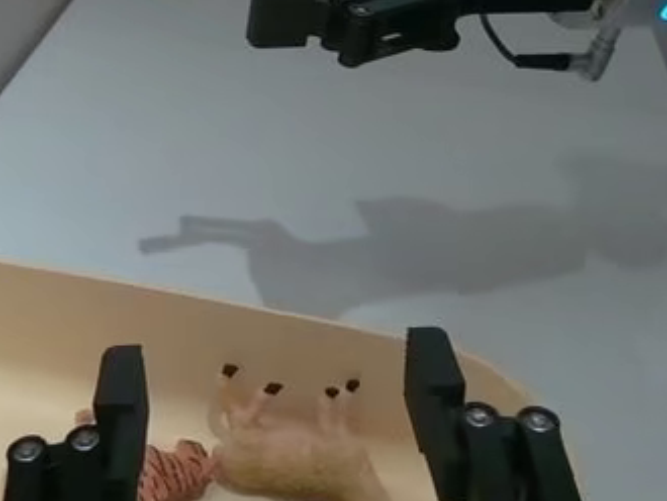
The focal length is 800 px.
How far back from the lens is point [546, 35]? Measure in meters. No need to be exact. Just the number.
0.74

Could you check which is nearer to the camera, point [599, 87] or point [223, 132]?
point [223, 132]

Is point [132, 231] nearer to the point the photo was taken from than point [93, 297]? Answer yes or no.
no

